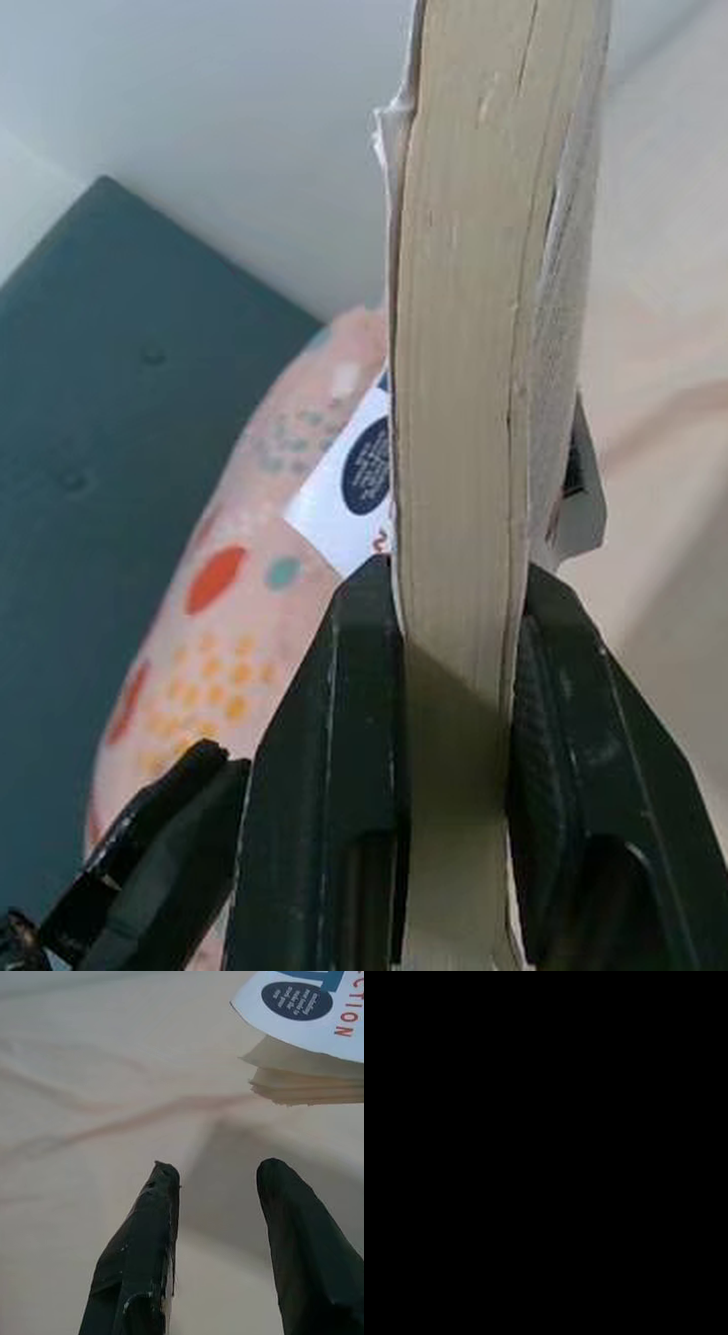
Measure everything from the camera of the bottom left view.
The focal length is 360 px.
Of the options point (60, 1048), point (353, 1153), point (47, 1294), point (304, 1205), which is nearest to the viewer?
point (304, 1205)

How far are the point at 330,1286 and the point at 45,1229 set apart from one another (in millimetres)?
328

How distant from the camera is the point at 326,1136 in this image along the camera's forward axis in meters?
0.39

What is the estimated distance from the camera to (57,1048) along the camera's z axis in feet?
1.94

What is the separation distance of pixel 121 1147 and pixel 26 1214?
0.397ft

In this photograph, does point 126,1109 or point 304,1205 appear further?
point 126,1109

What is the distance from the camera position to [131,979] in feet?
2.74

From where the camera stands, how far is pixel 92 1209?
35.8 cm

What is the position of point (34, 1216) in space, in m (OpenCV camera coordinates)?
(-0.145, 0.063, 0.359)

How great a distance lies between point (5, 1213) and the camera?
366 millimetres

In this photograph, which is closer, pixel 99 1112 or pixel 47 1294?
pixel 47 1294

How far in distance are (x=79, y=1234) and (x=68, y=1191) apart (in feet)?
0.18

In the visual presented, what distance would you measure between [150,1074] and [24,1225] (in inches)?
10.31

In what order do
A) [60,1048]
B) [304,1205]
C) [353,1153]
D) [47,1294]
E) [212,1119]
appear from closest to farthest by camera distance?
[304,1205] < [47,1294] < [353,1153] < [212,1119] < [60,1048]

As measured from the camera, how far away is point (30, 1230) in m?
0.35

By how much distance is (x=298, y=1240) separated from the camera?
0.07 metres

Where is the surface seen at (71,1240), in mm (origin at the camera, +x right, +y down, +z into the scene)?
(-102, 81, 335)

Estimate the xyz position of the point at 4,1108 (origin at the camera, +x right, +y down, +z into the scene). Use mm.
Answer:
(-243, -61, 491)

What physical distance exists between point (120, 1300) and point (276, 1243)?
40mm

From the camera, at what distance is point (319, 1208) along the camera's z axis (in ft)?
0.26

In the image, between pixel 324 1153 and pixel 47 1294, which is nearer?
pixel 47 1294

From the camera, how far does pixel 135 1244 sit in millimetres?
71
